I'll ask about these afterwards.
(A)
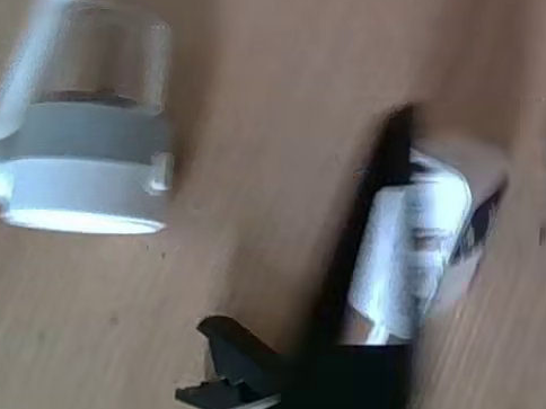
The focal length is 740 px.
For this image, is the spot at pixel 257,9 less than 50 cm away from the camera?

Yes

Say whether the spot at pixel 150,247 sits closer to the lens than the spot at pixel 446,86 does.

No

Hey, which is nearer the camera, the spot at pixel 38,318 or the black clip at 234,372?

The black clip at 234,372

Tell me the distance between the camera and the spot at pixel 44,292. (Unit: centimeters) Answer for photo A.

Approx. 36.5 cm

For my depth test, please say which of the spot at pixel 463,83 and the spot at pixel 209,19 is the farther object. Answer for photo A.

The spot at pixel 209,19

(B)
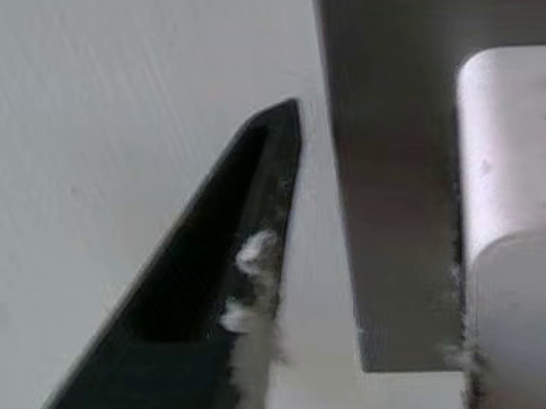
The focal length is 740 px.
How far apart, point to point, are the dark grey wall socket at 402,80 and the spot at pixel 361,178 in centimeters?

Approx. 2.1 cm

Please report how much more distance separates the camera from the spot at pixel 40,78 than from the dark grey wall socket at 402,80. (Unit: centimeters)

Approx. 2.8 cm

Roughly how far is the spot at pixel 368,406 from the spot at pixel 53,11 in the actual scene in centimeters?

Approx. 11.4 cm

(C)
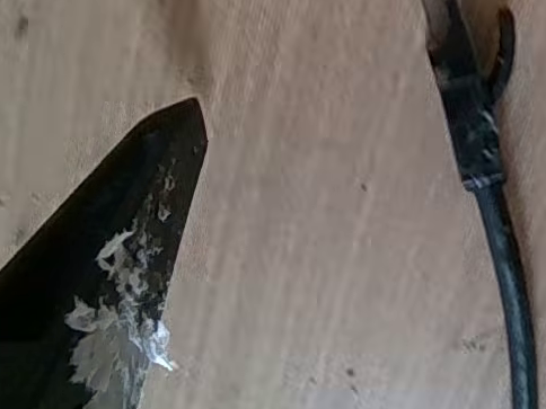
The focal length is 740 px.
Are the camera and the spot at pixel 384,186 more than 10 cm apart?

Yes

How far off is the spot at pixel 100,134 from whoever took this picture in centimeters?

Approx. 15.3 cm

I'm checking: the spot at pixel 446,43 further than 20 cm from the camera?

No

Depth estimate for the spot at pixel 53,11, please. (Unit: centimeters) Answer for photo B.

Approx. 13.3 cm

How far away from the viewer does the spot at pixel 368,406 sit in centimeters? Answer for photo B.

Approx. 18.3 cm

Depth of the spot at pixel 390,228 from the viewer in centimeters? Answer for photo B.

Approx. 13.4 cm

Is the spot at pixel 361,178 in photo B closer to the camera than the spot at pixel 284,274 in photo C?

Yes

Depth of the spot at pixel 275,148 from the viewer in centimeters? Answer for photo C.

Approx. 14.9 cm

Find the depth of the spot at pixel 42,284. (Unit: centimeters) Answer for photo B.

Approx. 17.7 cm

